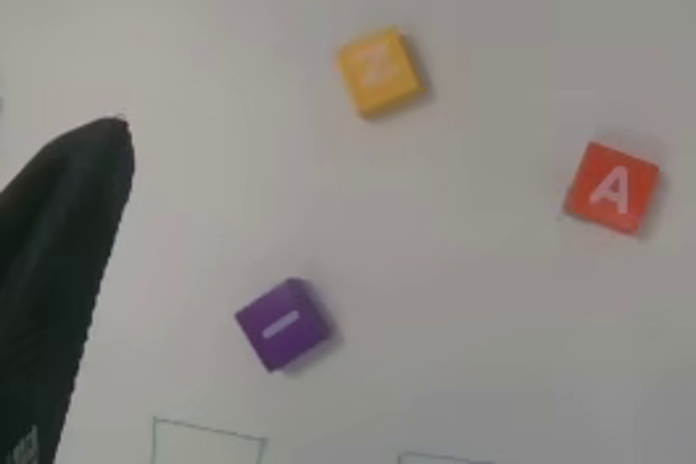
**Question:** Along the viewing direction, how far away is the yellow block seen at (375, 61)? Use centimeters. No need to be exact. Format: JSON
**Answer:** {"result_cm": 37}

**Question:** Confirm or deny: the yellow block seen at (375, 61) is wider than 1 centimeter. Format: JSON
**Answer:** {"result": true}

